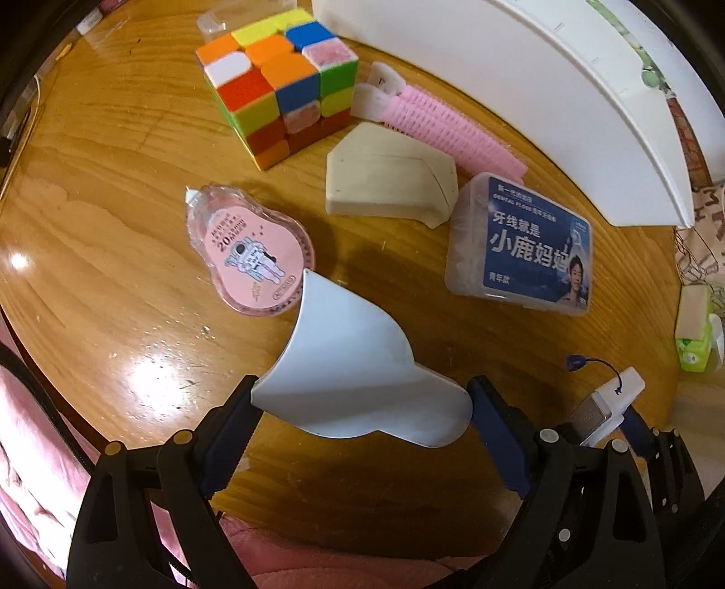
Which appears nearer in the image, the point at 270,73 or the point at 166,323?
the point at 270,73

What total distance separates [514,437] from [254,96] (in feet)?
0.45

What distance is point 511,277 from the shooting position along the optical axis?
0.11 m

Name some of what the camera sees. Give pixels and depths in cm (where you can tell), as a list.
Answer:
- beige block (389, 181): 10.9 cm
- colour cube (276, 95): 7.6 cm
- pink correction tape (249, 258): 10.9 cm
- dental floss box (521, 248): 11.0 cm
- wooden table (113, 281)

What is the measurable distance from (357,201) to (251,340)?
8.2cm

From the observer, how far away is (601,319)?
6.41 inches

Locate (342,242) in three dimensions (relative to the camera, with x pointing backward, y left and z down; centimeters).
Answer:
(-13.2, 1.0, -2.9)

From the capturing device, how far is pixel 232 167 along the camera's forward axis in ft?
0.40

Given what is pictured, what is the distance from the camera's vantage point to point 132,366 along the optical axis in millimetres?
116

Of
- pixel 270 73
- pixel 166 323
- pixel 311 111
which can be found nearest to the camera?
pixel 270 73

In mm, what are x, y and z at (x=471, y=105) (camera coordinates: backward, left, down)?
(-140, -71, -130)

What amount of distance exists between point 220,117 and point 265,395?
150mm

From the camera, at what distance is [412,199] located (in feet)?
0.36

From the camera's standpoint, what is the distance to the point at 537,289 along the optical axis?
0.11m

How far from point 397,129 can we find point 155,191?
0.14 meters

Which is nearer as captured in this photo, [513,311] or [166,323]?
[166,323]

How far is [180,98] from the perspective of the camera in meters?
0.11

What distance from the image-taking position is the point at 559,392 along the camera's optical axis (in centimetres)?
15.8
